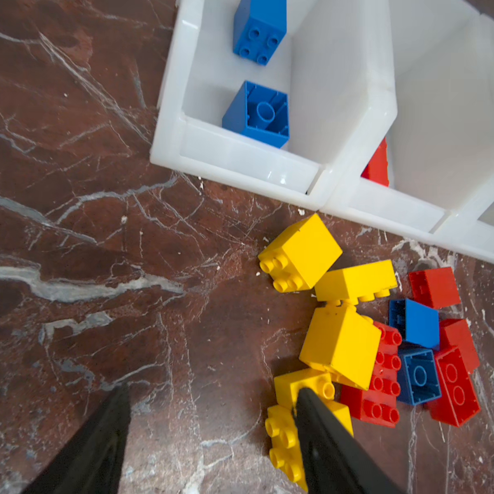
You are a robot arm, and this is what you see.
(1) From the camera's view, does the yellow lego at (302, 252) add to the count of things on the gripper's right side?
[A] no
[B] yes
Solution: B
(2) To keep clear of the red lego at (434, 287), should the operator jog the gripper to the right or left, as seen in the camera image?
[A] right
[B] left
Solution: B
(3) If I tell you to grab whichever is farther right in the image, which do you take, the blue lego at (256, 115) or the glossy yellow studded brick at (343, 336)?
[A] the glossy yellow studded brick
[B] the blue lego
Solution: A
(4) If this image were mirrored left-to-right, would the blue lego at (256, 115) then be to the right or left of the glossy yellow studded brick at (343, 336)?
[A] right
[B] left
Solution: A
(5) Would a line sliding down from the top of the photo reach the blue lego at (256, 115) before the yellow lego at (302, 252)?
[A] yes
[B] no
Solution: A
